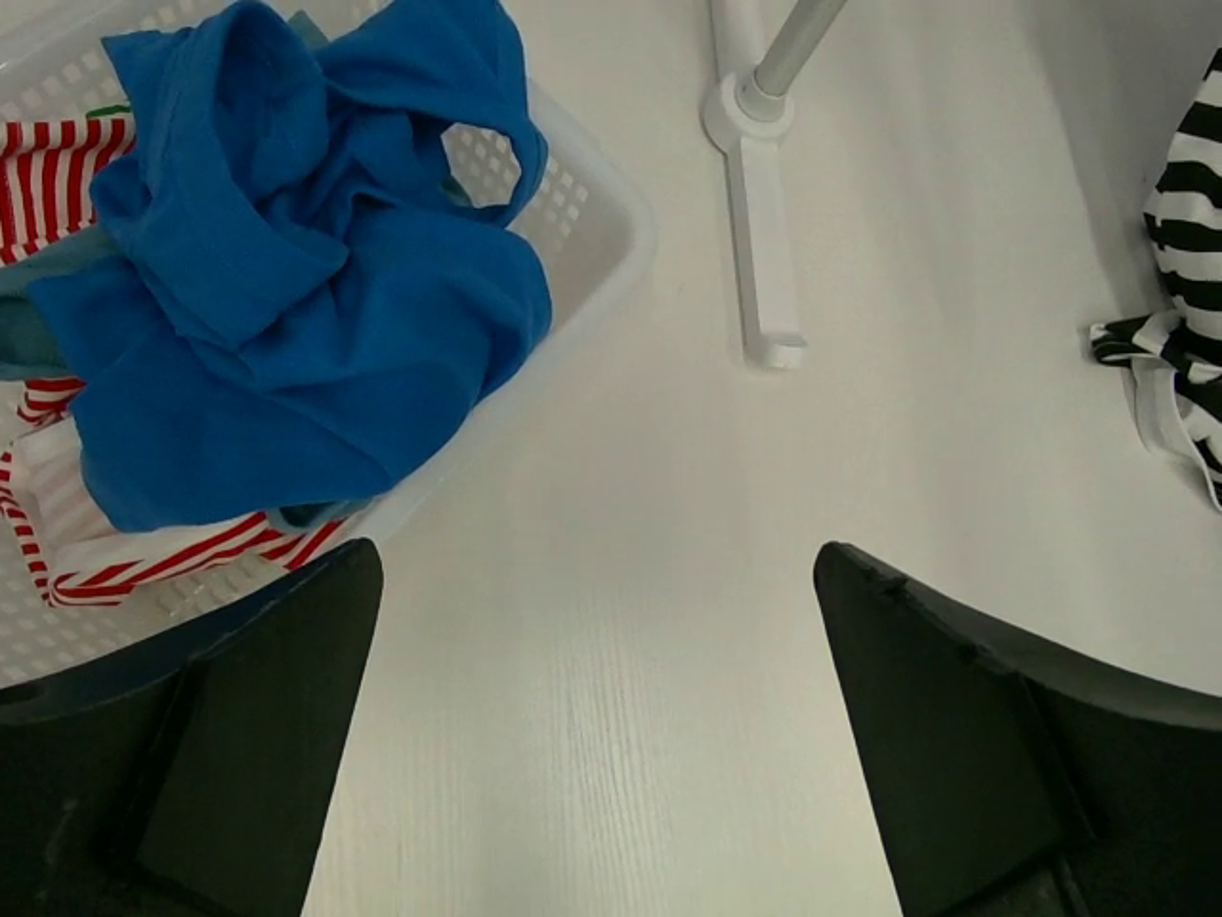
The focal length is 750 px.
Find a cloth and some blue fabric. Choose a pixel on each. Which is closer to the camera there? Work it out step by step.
Cloth: at (1169, 348), depth ≈ 51.6 cm
Blue fabric: at (312, 314), depth ≈ 28.2 cm
Comparison: 28.2 < 51.6
Closer: blue fabric
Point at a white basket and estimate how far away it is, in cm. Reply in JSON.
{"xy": [587, 220], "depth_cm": 38.6}
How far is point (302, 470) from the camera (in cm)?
29.7
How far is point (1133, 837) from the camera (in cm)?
6.2
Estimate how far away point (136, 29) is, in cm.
34.1
